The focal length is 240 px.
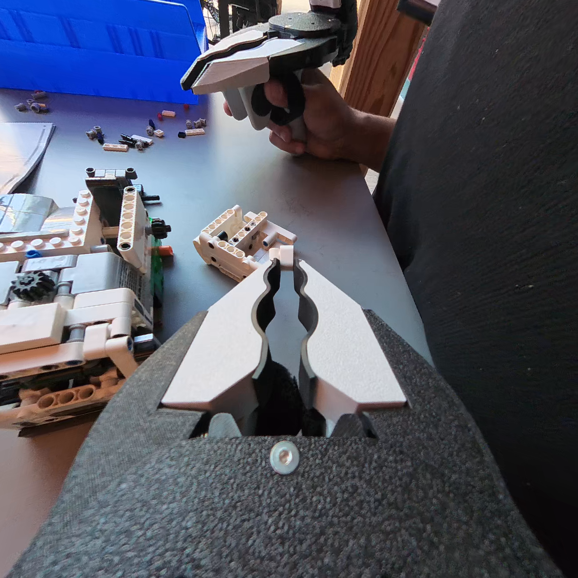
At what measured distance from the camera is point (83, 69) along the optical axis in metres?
0.313

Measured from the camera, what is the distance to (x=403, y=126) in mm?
219

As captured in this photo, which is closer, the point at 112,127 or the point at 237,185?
the point at 237,185

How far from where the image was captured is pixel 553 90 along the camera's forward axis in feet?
0.347

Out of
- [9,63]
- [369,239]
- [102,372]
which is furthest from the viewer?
[9,63]

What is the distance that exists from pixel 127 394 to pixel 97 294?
0.233 ft

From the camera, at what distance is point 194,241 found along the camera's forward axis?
0.633ft

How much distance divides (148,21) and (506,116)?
1.283 feet

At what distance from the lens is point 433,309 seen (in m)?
0.192

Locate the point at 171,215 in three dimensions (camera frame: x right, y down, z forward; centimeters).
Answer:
(-11.5, -7.1, 23.6)

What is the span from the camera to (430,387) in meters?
0.068

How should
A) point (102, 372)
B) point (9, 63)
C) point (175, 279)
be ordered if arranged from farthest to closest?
point (9, 63)
point (175, 279)
point (102, 372)

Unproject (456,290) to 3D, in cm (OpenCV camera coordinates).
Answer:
(11.6, 0.1, 16.8)

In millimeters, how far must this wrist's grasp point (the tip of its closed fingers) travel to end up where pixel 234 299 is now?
58

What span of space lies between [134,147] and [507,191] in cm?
35.8

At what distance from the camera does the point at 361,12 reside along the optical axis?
559 mm

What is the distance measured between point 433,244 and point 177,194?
0.245 metres

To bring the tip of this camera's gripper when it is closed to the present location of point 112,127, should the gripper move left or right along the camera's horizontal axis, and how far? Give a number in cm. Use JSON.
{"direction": "left", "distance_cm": 22.1}

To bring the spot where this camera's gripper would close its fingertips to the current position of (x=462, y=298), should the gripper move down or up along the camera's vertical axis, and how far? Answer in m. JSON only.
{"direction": "down", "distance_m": 0.021}

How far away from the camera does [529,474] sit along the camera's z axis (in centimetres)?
14.0

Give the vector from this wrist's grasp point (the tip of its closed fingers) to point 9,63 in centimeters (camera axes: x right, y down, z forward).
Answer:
(-34.3, -26.2, 14.5)

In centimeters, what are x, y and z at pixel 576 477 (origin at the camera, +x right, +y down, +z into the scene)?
(14.2, 9.3, 12.0)

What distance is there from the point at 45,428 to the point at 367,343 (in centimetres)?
17.8

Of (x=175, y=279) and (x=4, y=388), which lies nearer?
(x=4, y=388)

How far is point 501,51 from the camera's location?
4.95 inches

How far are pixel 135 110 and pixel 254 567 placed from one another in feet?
1.514

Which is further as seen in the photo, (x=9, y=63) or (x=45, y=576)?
(x=9, y=63)
